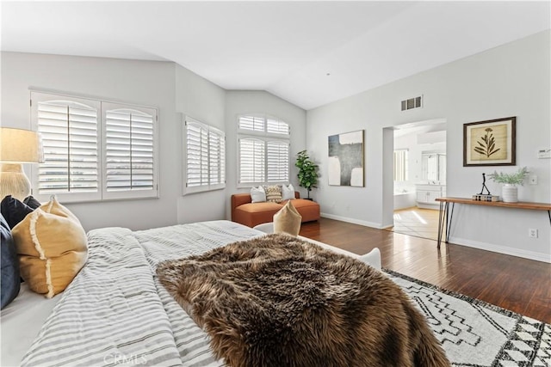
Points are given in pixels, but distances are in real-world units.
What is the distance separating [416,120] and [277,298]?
4.56 metres

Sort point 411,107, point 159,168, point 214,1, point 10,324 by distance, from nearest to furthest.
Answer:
point 10,324 → point 214,1 → point 159,168 → point 411,107

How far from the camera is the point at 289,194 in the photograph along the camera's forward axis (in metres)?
6.00

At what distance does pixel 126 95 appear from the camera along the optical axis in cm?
338

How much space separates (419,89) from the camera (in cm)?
430

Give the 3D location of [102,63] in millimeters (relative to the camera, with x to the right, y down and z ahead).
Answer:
(-2312, -1614, 3229)

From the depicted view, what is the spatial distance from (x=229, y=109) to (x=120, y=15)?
119 inches

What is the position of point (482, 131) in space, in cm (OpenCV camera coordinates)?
(309, -77, 360)

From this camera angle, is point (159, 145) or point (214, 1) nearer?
point (214, 1)

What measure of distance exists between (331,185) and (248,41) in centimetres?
382

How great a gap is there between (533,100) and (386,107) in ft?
6.77

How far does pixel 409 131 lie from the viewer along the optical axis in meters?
6.52

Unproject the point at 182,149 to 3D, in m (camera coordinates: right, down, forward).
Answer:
(-1.51, -0.56, 3.90)

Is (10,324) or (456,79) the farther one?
(456,79)

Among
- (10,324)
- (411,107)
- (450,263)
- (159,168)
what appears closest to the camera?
(10,324)

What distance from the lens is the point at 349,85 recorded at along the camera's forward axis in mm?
5094

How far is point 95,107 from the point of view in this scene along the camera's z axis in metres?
3.17

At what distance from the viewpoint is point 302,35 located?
11.3ft

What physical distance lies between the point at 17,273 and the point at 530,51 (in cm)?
535

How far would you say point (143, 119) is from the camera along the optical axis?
3.52 meters

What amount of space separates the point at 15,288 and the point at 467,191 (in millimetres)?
4983

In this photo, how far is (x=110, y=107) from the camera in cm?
327

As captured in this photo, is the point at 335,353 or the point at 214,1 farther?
the point at 214,1
